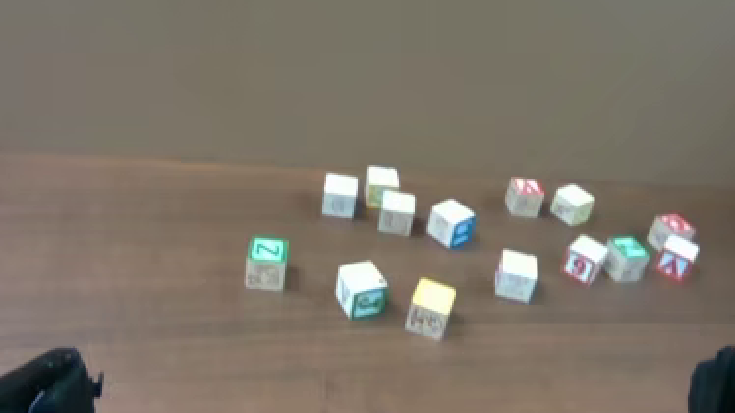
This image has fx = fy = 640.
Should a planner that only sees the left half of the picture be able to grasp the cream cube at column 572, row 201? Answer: No
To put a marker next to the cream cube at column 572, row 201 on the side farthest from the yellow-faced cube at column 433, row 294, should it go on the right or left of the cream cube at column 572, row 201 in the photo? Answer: Right
